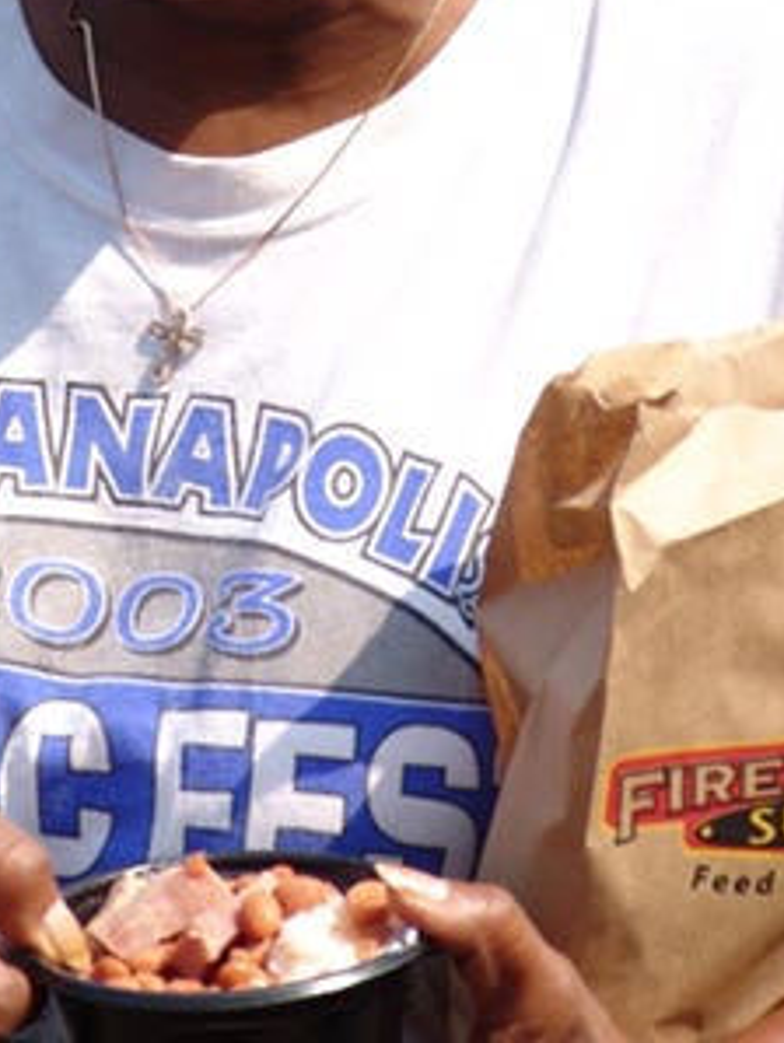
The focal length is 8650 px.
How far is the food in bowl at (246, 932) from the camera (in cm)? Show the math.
Endpoints: (44, 932), (410, 932)
Actual size ≈ 9.4 cm
Size in the image = 410 - 44 = 366 px
Distance = focal length * actual size / size in the image = 8650 * 9.4 / 366 = 222.2 cm
